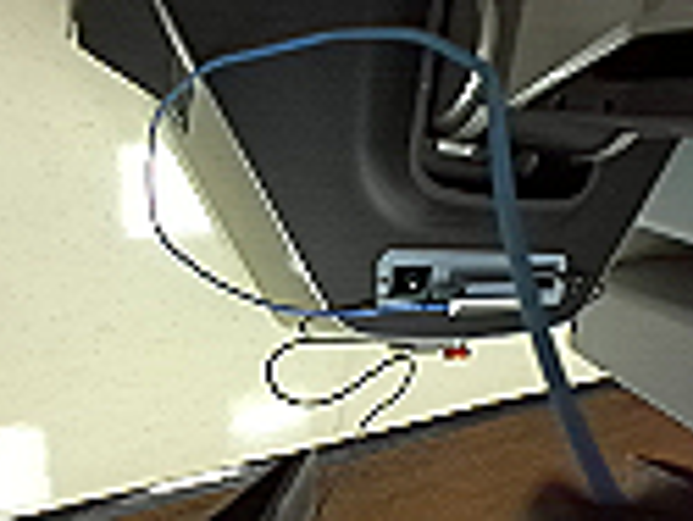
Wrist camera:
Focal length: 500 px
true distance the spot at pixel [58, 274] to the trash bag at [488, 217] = Not in the image
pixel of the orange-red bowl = No orange-red bowl in view
measured depth of the pale glossy floor at [36, 279] = 656 millimeters
